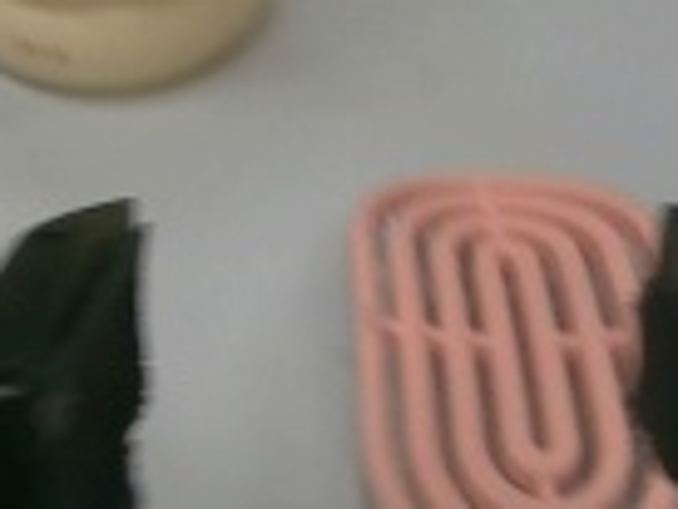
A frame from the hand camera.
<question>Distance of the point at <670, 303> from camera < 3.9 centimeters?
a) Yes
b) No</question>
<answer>b) No</answer>
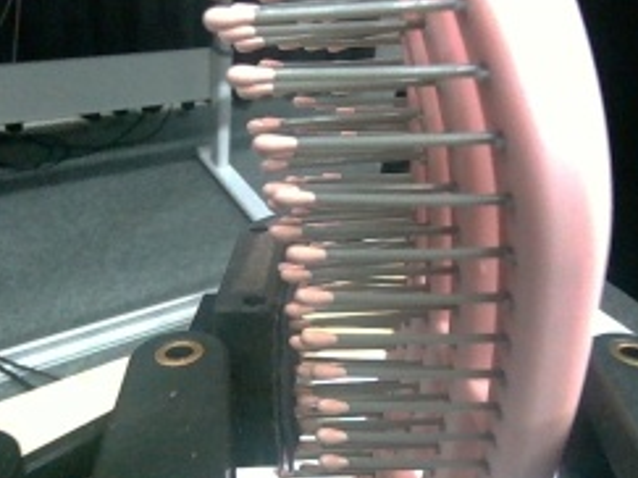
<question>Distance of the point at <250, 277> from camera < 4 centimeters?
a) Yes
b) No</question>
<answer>b) No</answer>
